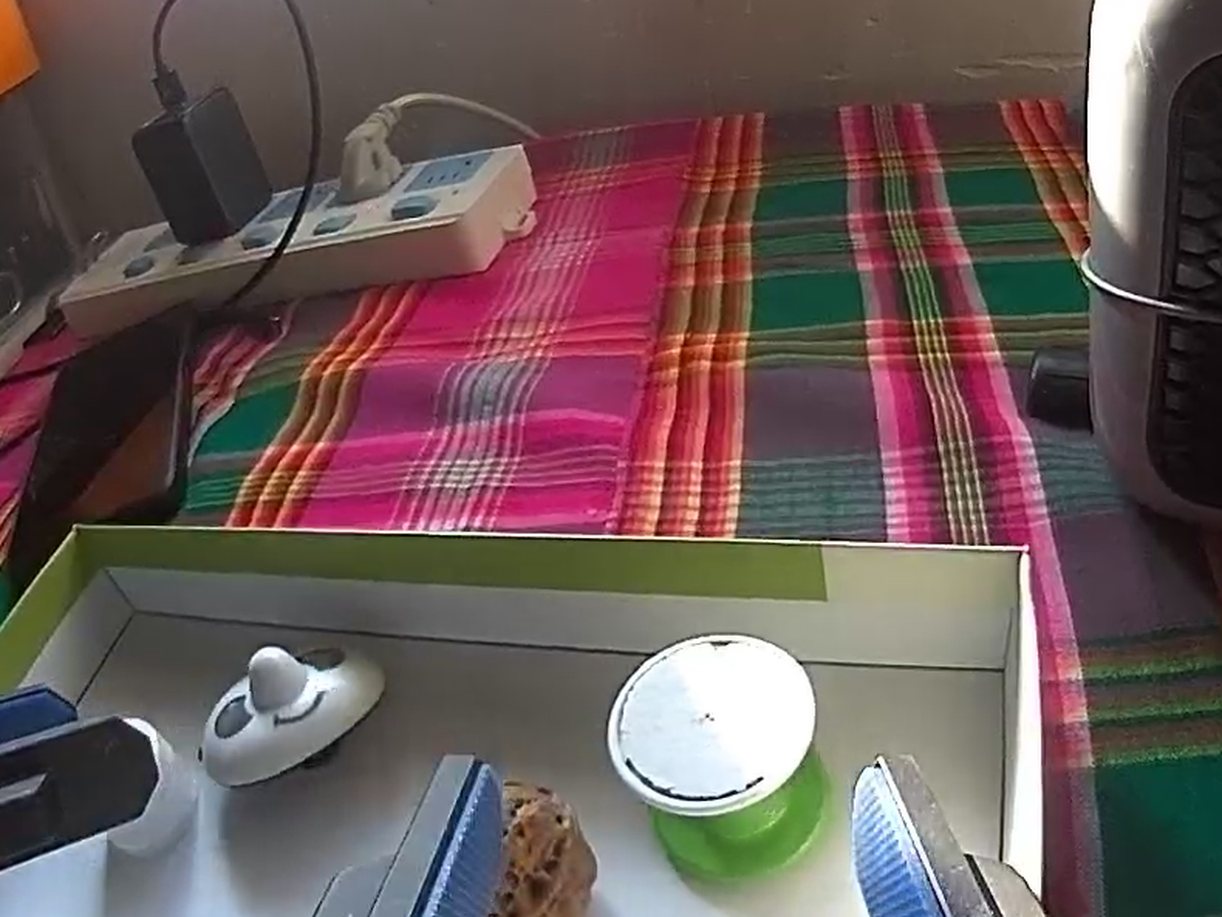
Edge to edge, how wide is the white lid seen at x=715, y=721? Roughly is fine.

3 cm

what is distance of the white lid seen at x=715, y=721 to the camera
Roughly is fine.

15 cm

